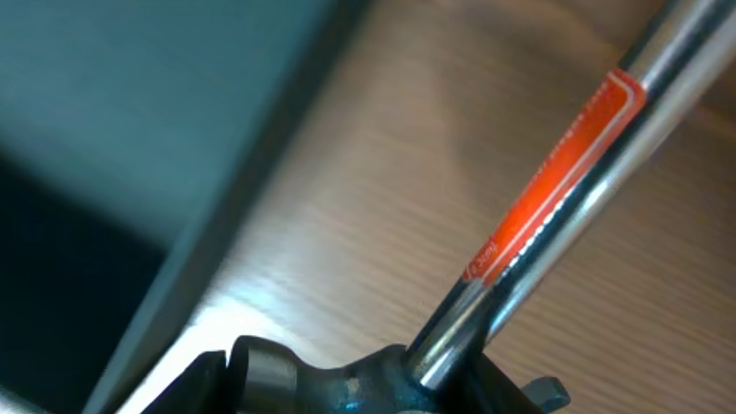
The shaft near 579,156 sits 0.07 m from the camera.
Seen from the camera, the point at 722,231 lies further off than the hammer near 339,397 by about 0.14 m.
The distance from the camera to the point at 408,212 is 0.23 m.
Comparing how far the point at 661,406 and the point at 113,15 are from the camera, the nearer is the point at 113,15.
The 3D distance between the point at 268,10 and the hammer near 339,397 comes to 0.17 m.
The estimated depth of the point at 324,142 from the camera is 0.22 m.
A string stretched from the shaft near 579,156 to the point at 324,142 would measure 0.15 m.
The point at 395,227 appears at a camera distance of 0.23 m.
